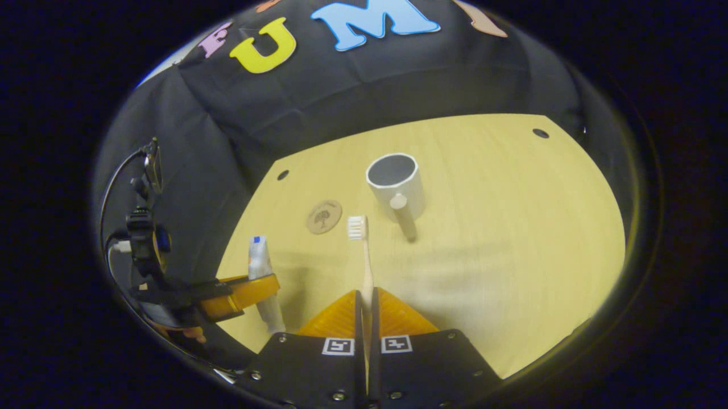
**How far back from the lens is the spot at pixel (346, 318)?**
Approximately 9.8 centimeters.

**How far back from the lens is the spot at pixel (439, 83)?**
Approximately 40.9 centimeters.

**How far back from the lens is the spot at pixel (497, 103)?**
Approximately 39.0 centimeters.

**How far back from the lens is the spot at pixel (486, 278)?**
Approximately 19.6 centimeters.

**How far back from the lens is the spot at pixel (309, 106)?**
Approximately 58.4 centimeters.

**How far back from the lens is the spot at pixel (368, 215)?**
Approximately 35.6 centimeters.

